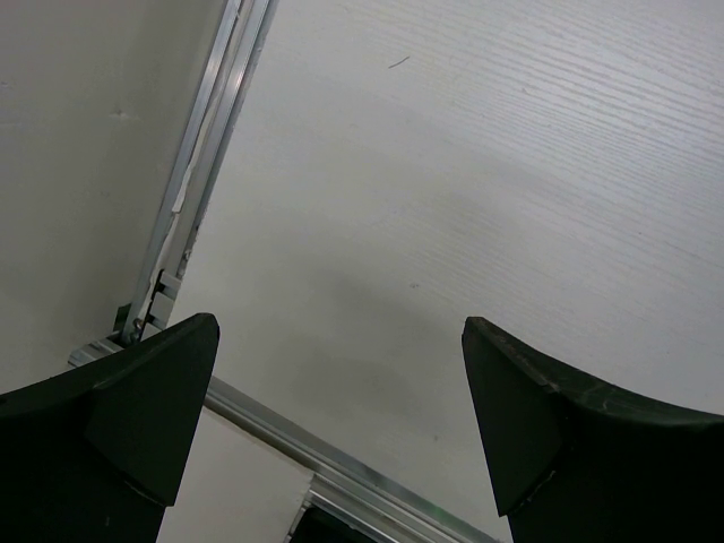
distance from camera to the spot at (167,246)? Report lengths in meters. ~0.352 meters
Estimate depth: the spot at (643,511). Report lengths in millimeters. ~60 millimeters
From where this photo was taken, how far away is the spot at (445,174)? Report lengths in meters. ~0.263 meters
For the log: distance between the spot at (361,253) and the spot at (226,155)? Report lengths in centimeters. ~11.4 centimeters
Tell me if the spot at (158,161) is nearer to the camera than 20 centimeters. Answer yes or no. no
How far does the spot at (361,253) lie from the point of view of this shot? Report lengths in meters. ~0.286 meters
